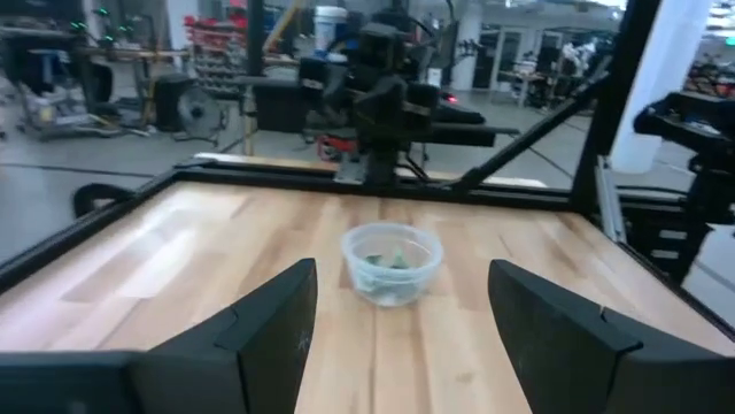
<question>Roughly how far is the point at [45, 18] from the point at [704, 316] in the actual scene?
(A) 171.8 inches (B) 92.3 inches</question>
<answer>A</answer>
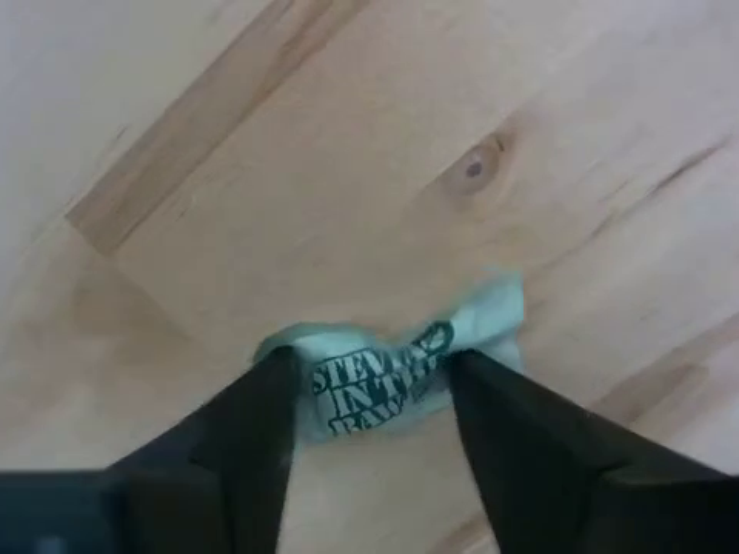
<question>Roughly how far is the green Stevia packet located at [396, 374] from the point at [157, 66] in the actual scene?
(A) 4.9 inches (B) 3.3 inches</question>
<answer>B</answer>
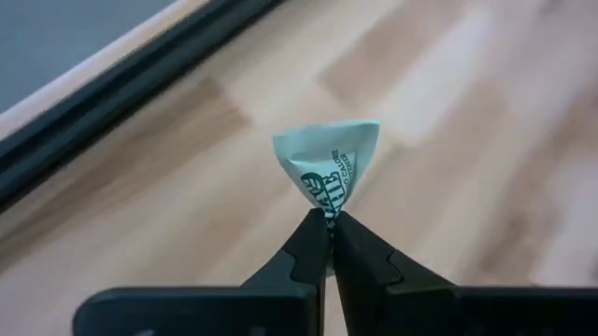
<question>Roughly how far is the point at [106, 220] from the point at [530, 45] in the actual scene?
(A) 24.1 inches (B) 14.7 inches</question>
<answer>B</answer>
